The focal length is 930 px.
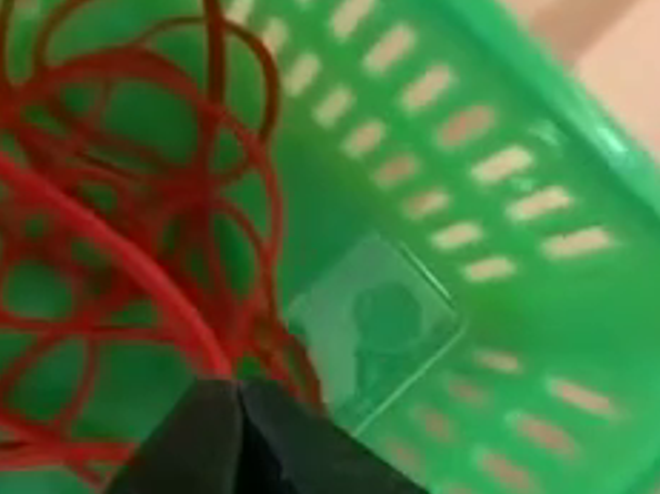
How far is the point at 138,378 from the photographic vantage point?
6.08 inches

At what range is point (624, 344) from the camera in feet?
0.419

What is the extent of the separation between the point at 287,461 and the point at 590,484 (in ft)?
0.151

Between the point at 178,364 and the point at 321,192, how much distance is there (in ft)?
0.125

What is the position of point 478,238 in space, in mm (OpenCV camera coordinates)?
(21, -1, 142)

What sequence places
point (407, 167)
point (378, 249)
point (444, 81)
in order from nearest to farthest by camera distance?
point (444, 81)
point (407, 167)
point (378, 249)

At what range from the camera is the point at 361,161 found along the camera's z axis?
5.89 inches

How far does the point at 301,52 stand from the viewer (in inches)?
5.47

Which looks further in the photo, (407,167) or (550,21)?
(550,21)

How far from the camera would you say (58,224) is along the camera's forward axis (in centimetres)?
14.9

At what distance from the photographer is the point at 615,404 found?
0.121 m

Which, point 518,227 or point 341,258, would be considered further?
point 341,258

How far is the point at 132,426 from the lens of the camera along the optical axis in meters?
0.154

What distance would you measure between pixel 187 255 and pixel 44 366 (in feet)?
0.101

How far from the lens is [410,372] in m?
0.162

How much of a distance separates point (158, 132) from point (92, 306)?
0.031m

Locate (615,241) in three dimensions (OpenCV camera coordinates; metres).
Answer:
(0.033, -0.001, 0.118)
